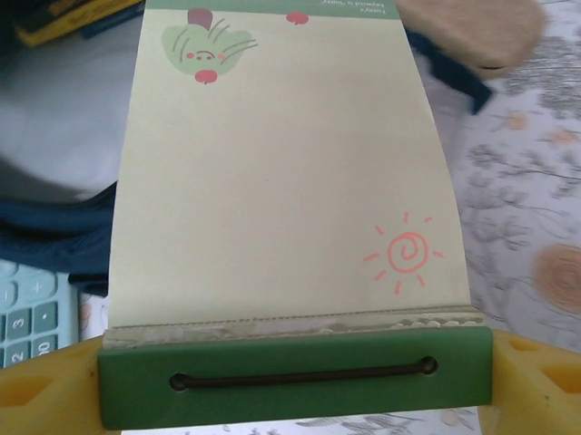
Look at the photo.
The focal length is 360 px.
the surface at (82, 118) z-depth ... 26.5 centimetres
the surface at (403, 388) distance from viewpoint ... 7.3 centimetres
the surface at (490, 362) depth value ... 7.5 centimetres
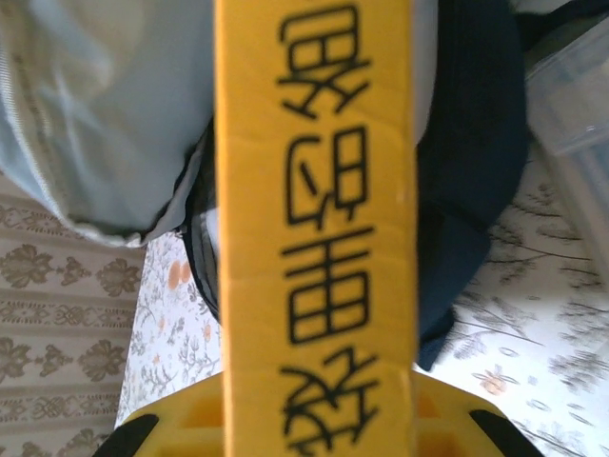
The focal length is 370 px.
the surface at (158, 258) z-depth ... 56.7 centimetres
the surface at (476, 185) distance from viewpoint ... 16.5 centimetres
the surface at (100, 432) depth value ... 61.3 centimetres
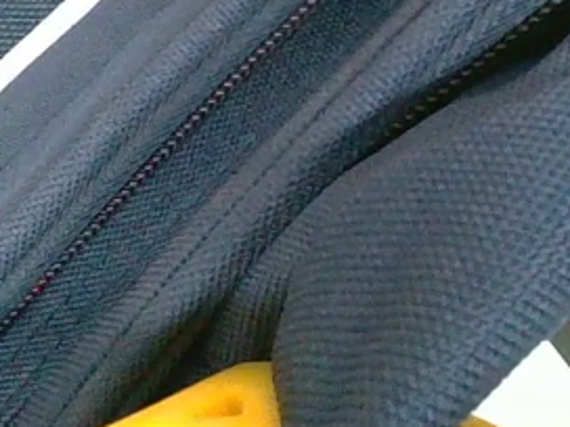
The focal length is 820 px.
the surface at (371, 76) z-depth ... 10.3 centimetres
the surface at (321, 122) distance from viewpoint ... 10.6 centimetres
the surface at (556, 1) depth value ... 9.7 centimetres
